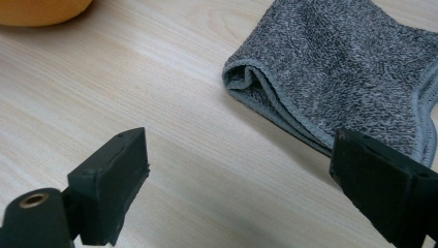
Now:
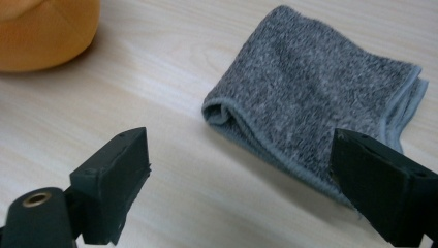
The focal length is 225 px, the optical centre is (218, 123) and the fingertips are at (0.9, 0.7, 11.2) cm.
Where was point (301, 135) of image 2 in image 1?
[328, 104]
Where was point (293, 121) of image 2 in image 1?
[320, 89]
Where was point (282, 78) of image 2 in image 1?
[308, 46]
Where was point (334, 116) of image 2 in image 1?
[366, 83]
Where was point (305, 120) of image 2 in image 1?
[333, 88]
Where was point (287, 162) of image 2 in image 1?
[314, 130]
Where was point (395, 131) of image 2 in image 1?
[427, 106]
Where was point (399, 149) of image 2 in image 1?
[431, 124]
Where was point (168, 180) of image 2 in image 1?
[185, 146]
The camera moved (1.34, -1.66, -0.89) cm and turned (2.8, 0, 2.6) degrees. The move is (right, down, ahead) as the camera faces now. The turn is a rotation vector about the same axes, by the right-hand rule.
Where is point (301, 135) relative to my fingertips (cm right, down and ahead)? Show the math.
Match in image 1: (328, 104)
Lens distortion: small
Without the rotation = (328, 104) rotated by (-2.8, 0, -2.6) degrees = (327, 110)
Disparity in x = 327 - 301 = 26 px
Pixels from centre = 327 - 218 = 109 px
Depth = (focal length * move right - pixels from centre * move ahead) / disparity = (225 * 1.34 - 109 * (-0.89)) / 26 = (301.5 - (-97.01)) / 26 = 398.51 / 26 = 15.3 cm
Right of the camera = (x - centre x) * depth / focal length = (301 - 218) * 15.3 / 225 = 5.6 cm
Down from the camera = (y - centre y) * depth / focal length = (135 - 123) * 15.3 / 225 = 0.8 cm
From the fingertips = (right, down, depth) - fingertips = (5.6, 0.8, 15.3) - (0.9, 0.7, 11.2) = (4.7, 0.1, 4.1) cm
If I closed now, would that point be between the fingertips? no
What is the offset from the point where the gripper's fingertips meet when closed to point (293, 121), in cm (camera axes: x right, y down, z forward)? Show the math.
Match in image 1: (320, 89)
Lens distortion: small
Without the rotation = (320, 89) rotated by (-2.8, 0, -2.6) degrees = (318, 96)
Disparity in x = 318 - 293 = 25 px
Pixels from centre = 318 - 218 = 100 px
Depth = (focal length * move right - pixels from centre * move ahead) / disparity = (225 * 1.34 - 100 * (-0.89)) / 25 = (301.5 - (-89)) / 25 = 390.5 / 25 = 15.6 cm
Right of the camera = (x - centre x) * depth / focal length = (293 - 218) * 15.6 / 225 = 5.2 cm
Down from the camera = (y - centre y) * depth / focal length = (121 - 123) * 15.6 / 225 = -0.1 cm
From the fingertips = (right, down, depth) - fingertips = (5.2, -0.1, 15.6) - (0.9, 0.7, 11.2) = (4.3, -0.8, 4.4) cm
If I closed now, would that point be between the fingertips? no
